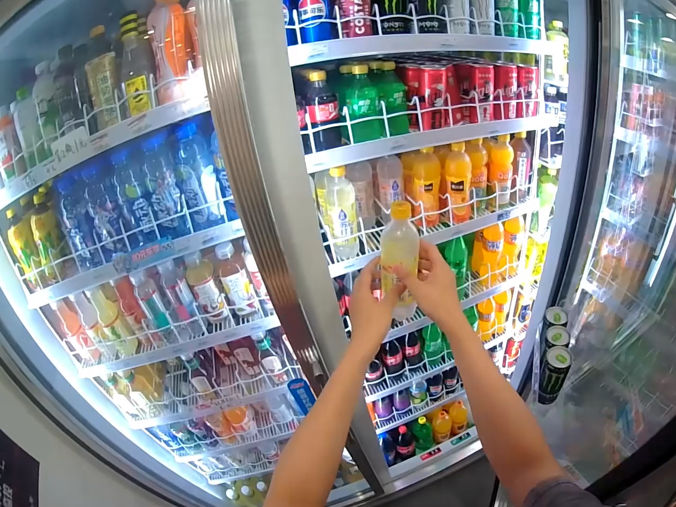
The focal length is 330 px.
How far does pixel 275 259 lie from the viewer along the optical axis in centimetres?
45.3

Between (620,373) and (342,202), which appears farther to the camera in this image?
(620,373)

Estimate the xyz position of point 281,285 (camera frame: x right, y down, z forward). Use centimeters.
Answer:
(-8.2, 4.7, 47.7)

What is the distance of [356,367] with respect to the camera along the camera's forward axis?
16.86 inches

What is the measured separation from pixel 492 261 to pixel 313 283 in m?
0.625

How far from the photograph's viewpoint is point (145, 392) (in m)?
0.758

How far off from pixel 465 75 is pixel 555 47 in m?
0.282

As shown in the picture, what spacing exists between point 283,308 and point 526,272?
2.989 feet

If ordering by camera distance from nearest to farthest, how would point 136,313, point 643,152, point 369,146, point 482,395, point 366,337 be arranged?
point 482,395 → point 366,337 → point 369,146 → point 136,313 → point 643,152

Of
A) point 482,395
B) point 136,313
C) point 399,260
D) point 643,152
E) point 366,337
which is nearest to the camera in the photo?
point 482,395

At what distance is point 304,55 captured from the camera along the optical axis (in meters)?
0.488

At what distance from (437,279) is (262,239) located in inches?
9.83

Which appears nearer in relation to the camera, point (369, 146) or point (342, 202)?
point (369, 146)

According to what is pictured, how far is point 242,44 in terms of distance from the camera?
0.344m

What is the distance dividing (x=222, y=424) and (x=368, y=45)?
1.067 meters

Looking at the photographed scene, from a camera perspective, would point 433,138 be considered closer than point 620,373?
Yes

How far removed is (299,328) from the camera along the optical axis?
527 millimetres

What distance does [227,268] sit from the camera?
698mm

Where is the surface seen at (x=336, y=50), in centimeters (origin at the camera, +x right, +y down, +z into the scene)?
(-1.7, -33.7, 48.0)

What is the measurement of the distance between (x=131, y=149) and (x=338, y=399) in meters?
0.559

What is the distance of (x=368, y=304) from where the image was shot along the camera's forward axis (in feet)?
1.541

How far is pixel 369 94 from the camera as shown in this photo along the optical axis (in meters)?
0.570

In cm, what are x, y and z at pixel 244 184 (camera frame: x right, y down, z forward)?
(-11.7, -8.3, 39.1)
